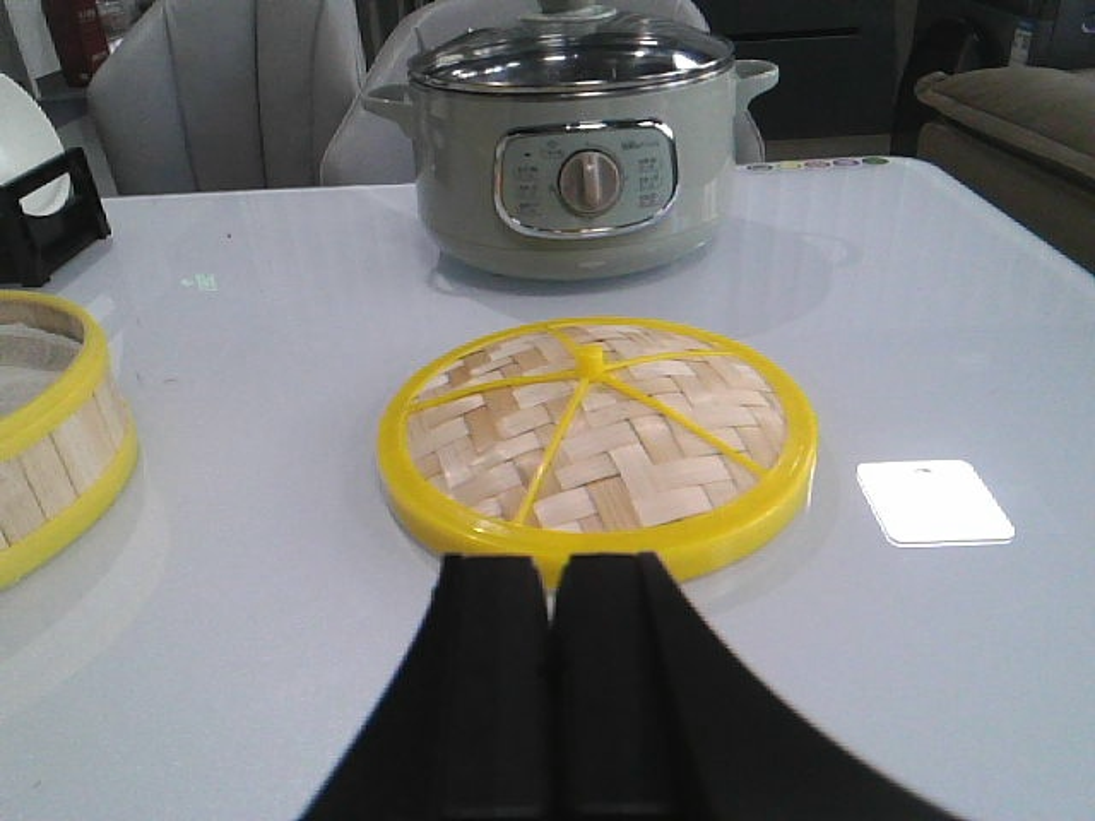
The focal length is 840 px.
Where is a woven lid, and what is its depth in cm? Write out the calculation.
Position in the image: (556, 440)
Edges: (380, 460), (814, 439)
Apparent size = √((814 - 380)² + (460 - 439)²) = 435 px
Real size ≈ 20.7 cm
Distance from the camera = focal length · real size / apparent size = 840 · 20.7 / 435 = 40.0 cm
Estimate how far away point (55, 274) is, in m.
0.69
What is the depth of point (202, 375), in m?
0.53
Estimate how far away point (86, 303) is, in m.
0.63
